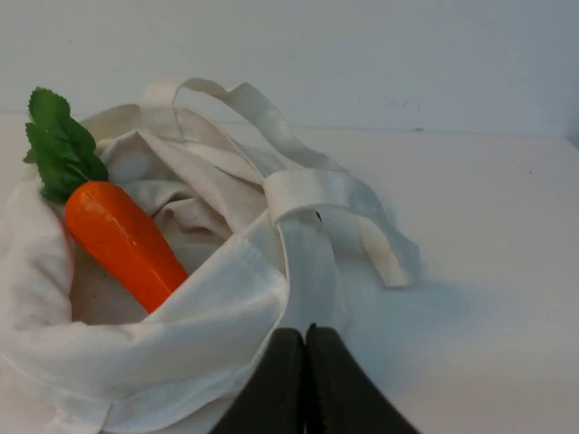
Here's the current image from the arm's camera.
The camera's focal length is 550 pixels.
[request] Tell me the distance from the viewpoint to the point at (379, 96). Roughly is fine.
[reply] 22 inches.
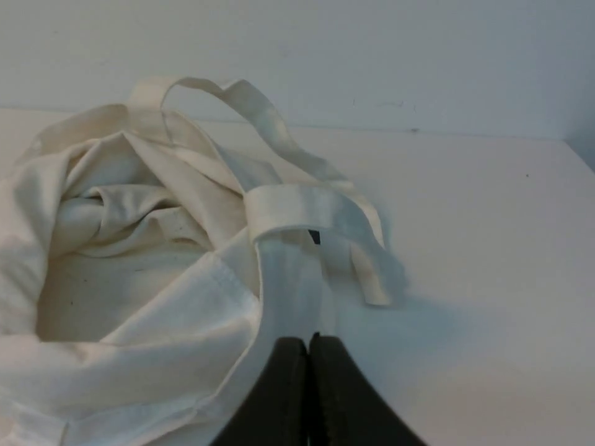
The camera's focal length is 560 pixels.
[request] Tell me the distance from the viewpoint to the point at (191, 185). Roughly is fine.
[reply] 13 inches.
